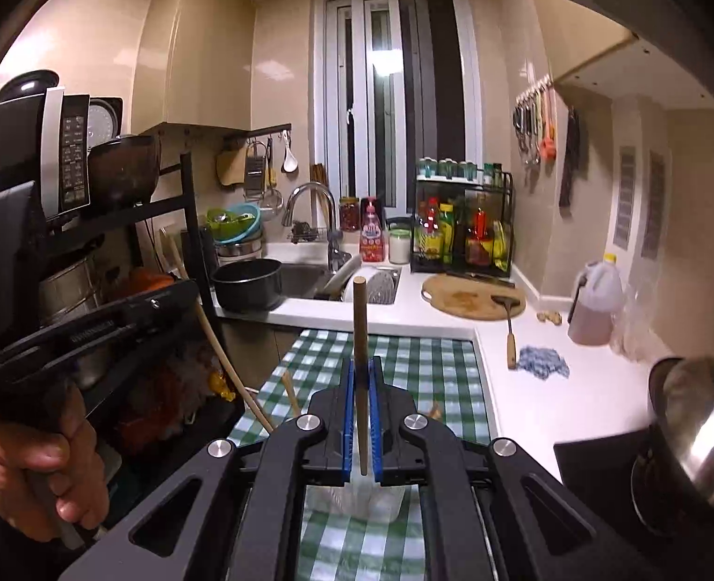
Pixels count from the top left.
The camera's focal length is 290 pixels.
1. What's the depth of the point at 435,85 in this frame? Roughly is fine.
Roughly 103cm.
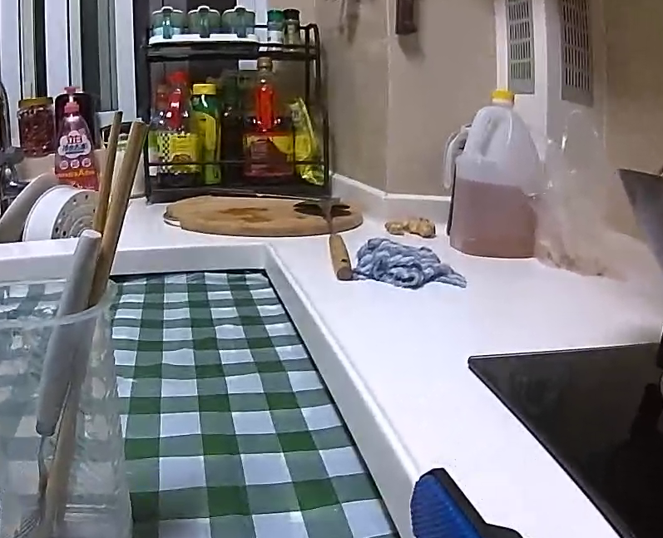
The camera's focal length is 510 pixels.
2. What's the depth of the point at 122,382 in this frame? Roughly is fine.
Roughly 42cm.
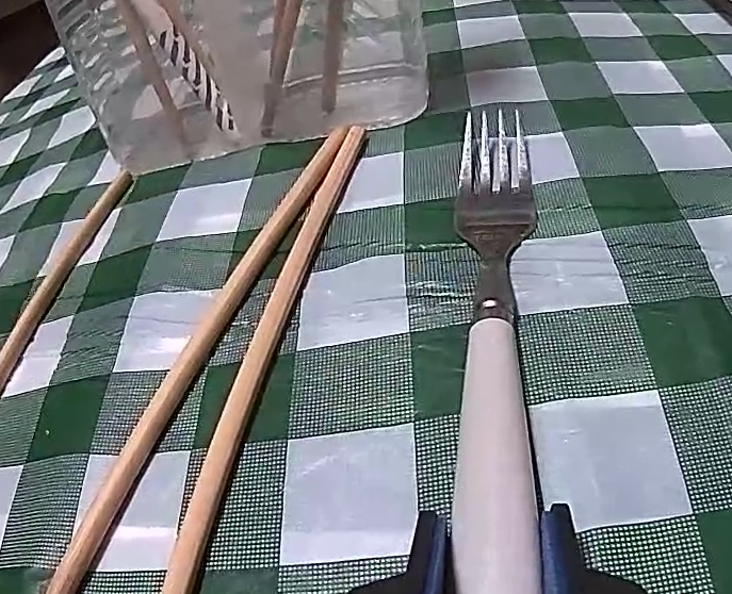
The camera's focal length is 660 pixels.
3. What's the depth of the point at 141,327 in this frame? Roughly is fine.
Roughly 20cm.
